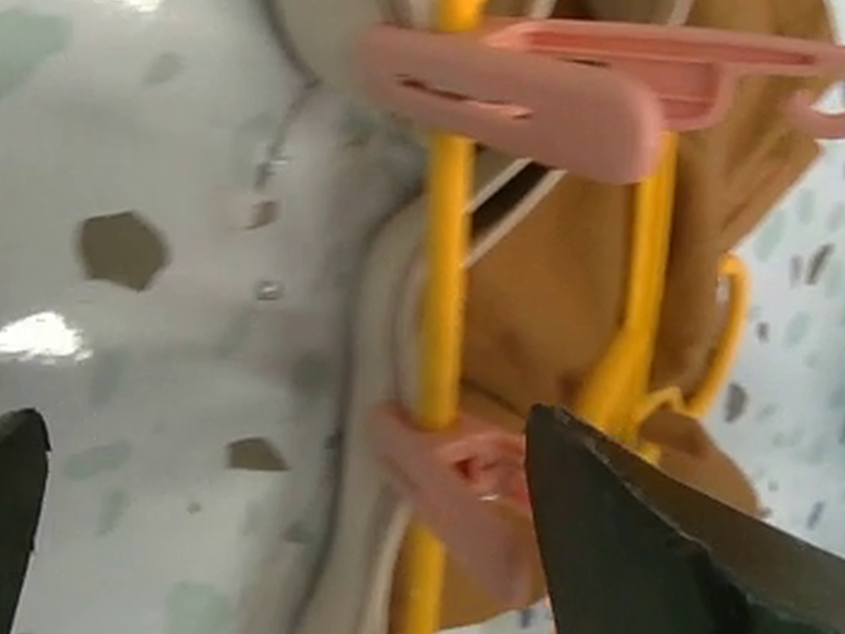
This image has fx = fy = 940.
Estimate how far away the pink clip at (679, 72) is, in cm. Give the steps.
Physical size ≈ 1.5 cm
Endpoints: (676, 128), (683, 27)
Size in pixels = √((683 − 676)² + (128 − 27)²) = 101 px
Depth = focal length × physical size ÷ size in pixels = 940 × 1.5 ÷ 101 = 14.0 cm
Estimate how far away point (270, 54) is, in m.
0.181
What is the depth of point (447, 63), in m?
0.141
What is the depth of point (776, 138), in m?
0.283
